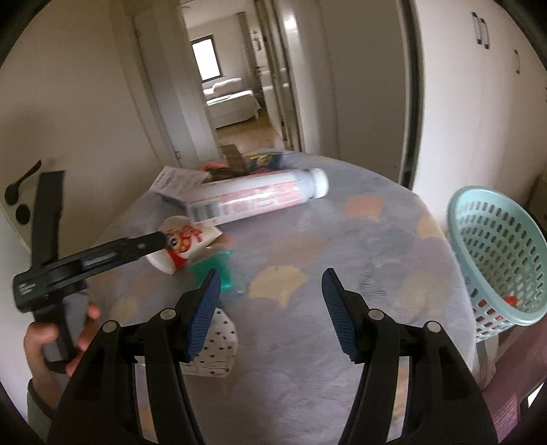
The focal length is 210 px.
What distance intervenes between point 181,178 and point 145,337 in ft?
0.865

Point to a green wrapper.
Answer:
(225, 264)

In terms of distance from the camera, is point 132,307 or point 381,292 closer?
point 381,292

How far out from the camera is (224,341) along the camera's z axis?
0.163 metres

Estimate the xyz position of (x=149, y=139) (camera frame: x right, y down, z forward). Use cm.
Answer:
(-68.0, -45.7, 94.6)

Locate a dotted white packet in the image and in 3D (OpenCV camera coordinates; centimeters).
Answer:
(218,342), at (-4.8, 10.6, 16.1)

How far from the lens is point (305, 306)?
0.180 meters

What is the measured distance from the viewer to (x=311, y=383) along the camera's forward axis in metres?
0.128

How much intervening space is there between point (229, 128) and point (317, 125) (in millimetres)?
2876

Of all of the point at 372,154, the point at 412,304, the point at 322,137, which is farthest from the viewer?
the point at 322,137

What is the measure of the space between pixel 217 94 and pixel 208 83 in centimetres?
62.0

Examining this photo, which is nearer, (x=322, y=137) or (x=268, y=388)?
(x=268, y=388)

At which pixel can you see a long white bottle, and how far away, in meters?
(256, 196), 0.232 meters

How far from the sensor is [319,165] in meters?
0.336

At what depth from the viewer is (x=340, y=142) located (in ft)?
3.301

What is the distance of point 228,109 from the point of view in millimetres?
3279

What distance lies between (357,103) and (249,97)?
3.168 metres

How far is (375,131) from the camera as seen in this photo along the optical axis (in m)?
0.628

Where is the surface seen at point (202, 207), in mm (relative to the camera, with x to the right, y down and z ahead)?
(-74, -15, 213)

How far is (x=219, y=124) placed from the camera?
11.126 ft

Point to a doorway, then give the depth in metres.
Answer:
(232, 89), 3.782 metres

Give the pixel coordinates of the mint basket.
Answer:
(501, 259)
